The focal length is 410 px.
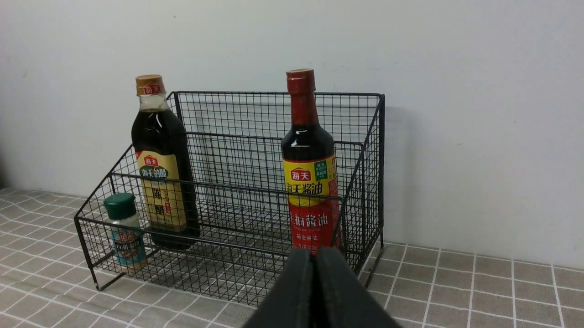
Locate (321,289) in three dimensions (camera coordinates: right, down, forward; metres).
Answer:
(0.005, 0.028, 0.097)

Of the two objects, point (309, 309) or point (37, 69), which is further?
point (37, 69)

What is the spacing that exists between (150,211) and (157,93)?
0.569 feet

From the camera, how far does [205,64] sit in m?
0.682

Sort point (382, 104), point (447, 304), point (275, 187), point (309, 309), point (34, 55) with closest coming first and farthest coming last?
point (309, 309) < point (447, 304) < point (382, 104) < point (275, 187) < point (34, 55)

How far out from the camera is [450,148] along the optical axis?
0.582 m

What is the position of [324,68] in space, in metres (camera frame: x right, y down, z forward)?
(0.035, -0.151, 0.606)

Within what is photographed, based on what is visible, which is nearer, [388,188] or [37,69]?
[388,188]

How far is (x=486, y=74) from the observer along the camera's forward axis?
20.83 inches

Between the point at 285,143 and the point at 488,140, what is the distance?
0.910ft

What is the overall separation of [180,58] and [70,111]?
31.8 centimetres

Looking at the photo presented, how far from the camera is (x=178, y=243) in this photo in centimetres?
62.4

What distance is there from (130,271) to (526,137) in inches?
22.62

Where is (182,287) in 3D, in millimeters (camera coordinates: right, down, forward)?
(-171, 168, 602)

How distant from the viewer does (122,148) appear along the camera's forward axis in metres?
0.832

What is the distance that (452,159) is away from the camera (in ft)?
1.923

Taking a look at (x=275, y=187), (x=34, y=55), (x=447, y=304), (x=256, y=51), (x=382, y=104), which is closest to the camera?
(x=447, y=304)

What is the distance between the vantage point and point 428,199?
0.624 meters

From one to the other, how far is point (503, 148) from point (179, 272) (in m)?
0.500

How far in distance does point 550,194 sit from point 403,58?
0.881ft

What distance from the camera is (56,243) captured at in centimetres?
75.7

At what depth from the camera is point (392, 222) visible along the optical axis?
66.1 centimetres
